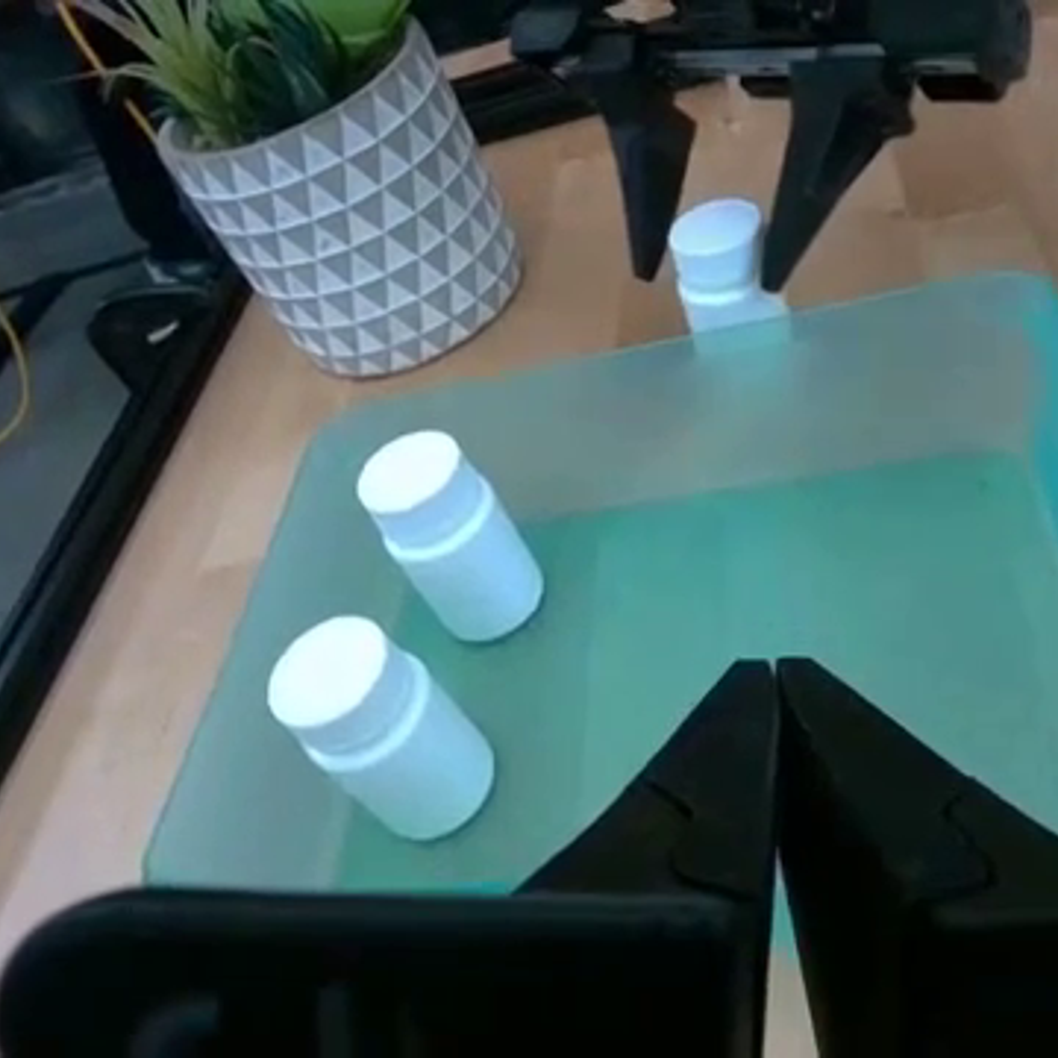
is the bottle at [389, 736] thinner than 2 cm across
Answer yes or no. no
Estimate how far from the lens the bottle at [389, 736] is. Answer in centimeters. 26.0 cm
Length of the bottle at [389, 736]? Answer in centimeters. 7.6 cm
